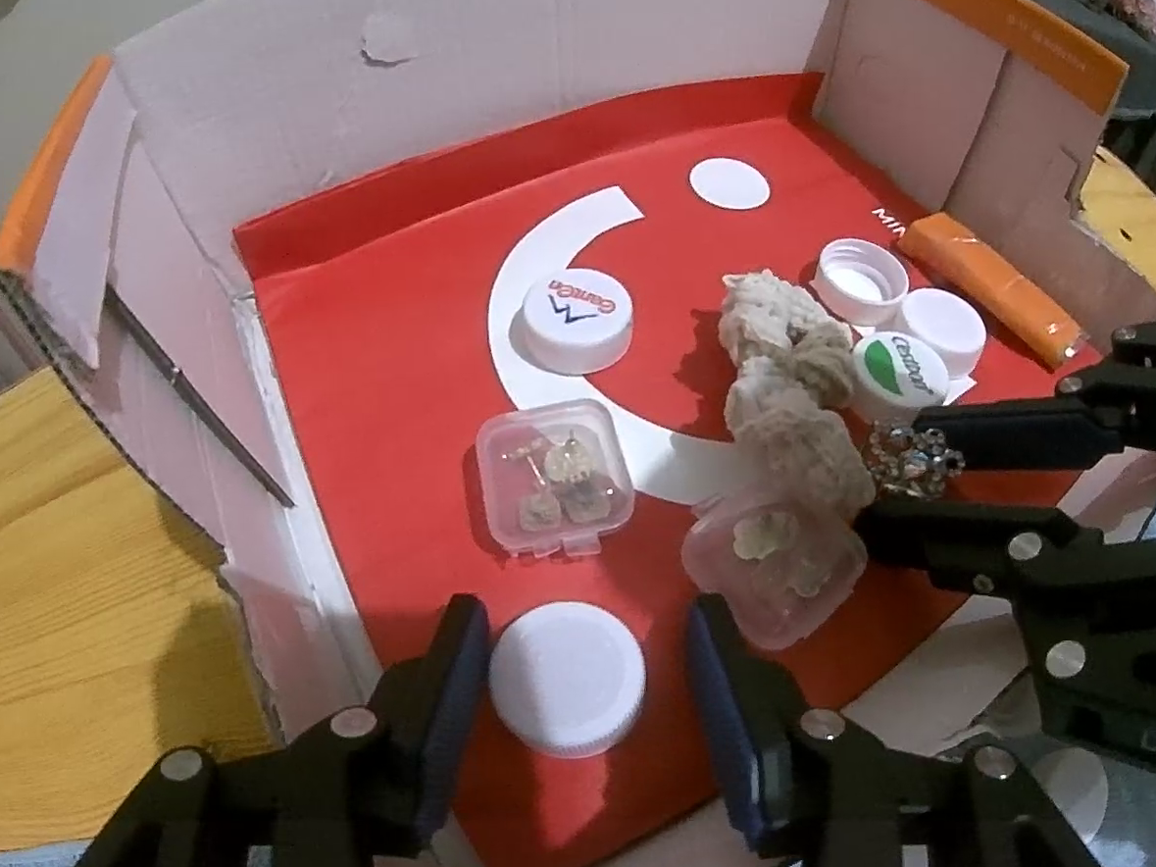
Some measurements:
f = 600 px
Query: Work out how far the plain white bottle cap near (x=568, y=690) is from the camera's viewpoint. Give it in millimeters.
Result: approximately 110 millimeters
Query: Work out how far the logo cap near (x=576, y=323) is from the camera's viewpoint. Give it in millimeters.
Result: approximately 158 millimeters
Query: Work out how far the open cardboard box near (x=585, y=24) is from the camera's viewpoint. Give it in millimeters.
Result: approximately 163 millimeters
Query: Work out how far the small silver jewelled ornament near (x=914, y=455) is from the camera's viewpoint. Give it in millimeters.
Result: approximately 131 millimeters
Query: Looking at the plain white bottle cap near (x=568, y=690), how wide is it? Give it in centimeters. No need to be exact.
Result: approximately 3 centimeters
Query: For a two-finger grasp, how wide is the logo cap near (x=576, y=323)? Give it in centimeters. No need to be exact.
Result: approximately 3 centimeters
